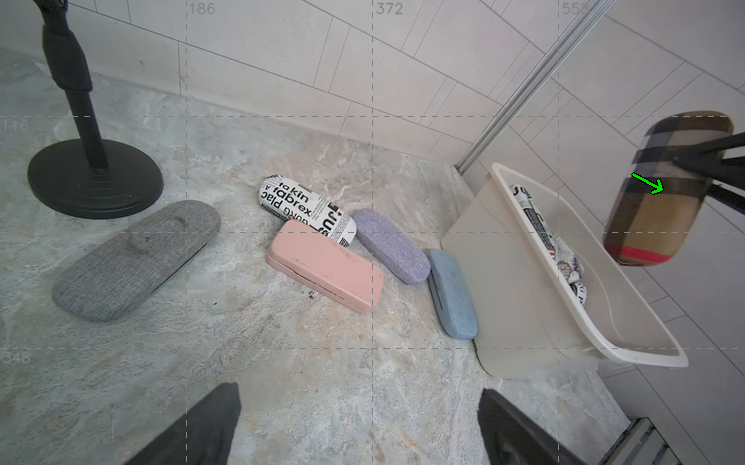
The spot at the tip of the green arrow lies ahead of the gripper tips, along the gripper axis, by 20 cm.
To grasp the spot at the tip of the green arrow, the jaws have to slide right.
